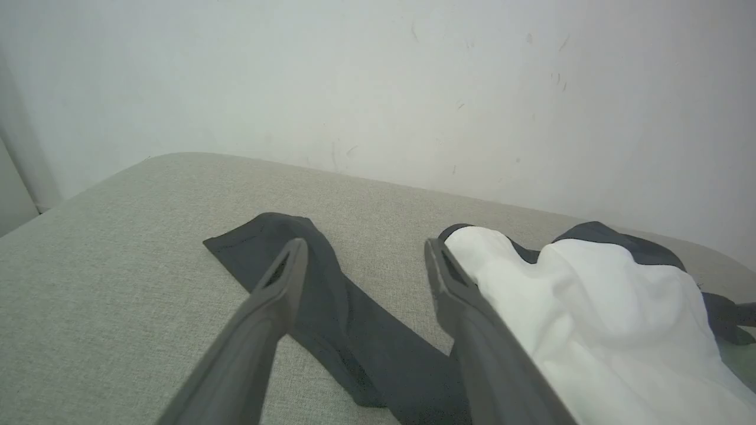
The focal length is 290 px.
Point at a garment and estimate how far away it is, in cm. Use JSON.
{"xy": [394, 373], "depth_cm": 18.1}
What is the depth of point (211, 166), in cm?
45.5
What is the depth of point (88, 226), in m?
0.290
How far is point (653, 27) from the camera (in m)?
0.446
